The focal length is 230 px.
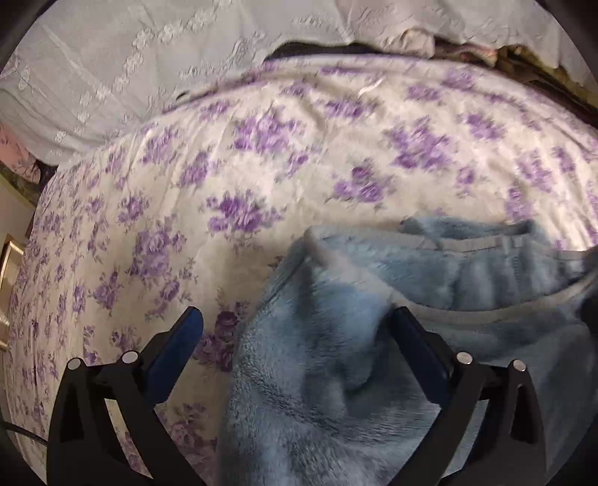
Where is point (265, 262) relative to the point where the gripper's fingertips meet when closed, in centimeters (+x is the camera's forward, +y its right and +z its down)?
(3.5, -2.2, -2.3)

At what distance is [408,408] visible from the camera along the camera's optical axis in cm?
8.0

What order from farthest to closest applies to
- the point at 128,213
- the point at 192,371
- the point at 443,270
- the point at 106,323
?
the point at 128,213
the point at 106,323
the point at 192,371
the point at 443,270

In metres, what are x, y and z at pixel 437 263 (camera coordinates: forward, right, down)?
(0.105, 0.074, 0.009)

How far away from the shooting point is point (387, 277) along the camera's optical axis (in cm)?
10.7

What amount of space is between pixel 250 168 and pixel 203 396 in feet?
0.63

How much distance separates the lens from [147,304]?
158mm

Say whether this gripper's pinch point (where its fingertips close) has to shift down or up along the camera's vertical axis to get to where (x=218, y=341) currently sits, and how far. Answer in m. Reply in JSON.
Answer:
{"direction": "down", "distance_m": 0.029}

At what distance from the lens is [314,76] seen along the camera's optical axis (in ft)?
0.77

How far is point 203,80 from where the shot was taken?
1.066ft

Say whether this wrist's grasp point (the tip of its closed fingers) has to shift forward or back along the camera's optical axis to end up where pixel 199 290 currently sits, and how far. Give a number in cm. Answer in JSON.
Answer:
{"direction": "forward", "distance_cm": 2.4}

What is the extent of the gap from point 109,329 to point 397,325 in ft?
0.80

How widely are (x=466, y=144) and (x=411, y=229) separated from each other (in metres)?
0.14

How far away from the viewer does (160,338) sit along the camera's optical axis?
0.08 metres

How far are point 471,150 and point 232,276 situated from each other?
9.84 inches

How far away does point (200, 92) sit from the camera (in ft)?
1.04

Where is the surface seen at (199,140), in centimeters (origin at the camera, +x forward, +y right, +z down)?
(22.7, -11.0, -12.0)

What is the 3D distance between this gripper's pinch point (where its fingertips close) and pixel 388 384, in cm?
6.9

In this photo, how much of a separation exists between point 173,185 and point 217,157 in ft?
0.18

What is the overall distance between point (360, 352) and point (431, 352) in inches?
1.53

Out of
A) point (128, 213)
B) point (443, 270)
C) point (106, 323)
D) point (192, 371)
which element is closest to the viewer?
point (443, 270)

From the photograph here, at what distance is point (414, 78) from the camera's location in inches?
7.72

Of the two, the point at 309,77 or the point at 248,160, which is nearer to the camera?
the point at 248,160

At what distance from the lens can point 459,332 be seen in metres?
0.09

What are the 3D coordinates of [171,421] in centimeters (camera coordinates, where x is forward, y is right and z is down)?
(11.0, -8.9, 12.6)

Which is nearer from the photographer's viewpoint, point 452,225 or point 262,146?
point 452,225
